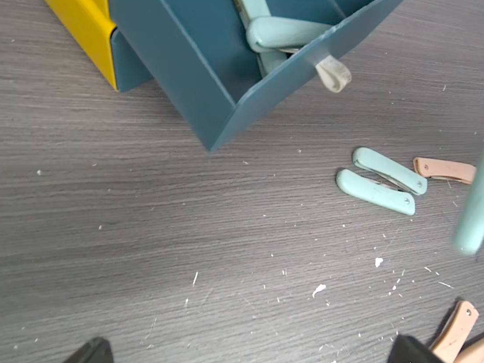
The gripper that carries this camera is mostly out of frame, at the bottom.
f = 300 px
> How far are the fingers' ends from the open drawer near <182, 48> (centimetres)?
12.7
